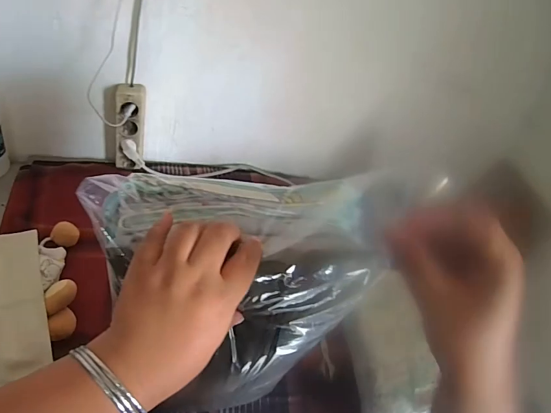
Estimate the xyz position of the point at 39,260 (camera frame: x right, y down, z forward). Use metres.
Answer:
(-0.365, 0.078, 0.540)

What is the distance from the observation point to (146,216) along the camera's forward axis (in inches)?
12.33

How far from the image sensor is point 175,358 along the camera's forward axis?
0.782ft

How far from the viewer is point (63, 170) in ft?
2.483

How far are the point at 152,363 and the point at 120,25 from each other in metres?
0.632

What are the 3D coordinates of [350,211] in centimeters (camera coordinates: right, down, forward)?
(7.3, 0.4, 38.4)

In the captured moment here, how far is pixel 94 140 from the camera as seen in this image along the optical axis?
817 millimetres

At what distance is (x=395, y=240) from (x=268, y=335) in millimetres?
187

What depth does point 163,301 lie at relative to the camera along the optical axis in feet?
0.800

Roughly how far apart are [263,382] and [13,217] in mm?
554

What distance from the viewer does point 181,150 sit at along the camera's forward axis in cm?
89.0

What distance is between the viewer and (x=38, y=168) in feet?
2.464

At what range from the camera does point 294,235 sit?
337 millimetres

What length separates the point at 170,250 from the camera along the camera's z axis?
26.2cm

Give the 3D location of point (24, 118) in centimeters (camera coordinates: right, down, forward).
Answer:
(-52.3, -21.3, 72.3)
